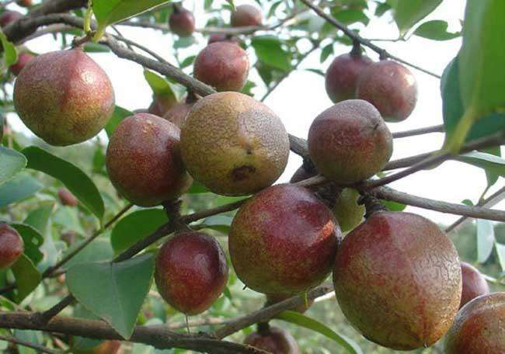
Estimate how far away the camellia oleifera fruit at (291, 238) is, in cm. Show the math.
Endpoints: (228, 238), (340, 238)
Actual size ≈ 3.5 cm
Size in pixels = 340 - 228 = 112 px
Focal length ≈ 720 px
Depth = focal length · actual size / size in pixels = 720 · 3.5 / 112 = 22.5 cm
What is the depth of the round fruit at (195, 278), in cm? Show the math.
Endpoints: (190, 230), (190, 315)
Actual size ≈ 3.0 cm
Size in pixels = 315 - 230 = 85 px
Depth = focal length · actual size / size in pixels = 720 · 3.0 / 85 = 25.4 cm
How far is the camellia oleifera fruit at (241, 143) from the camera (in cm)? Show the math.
Endpoints: (180, 143), (289, 143)
Actual size ≈ 3.6 cm
Size in pixels = 289 - 180 = 109 px
Depth = focal length · actual size / size in pixels = 720 · 3.6 / 109 = 23.8 cm
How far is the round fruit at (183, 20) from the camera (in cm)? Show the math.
Endpoints: (180, 5), (180, 36)
Actual size ≈ 2.5 cm
Size in pixels = 36 - 5 = 31 px
Depth = focal length · actual size / size in pixels = 720 · 2.5 / 31 = 58.1 cm
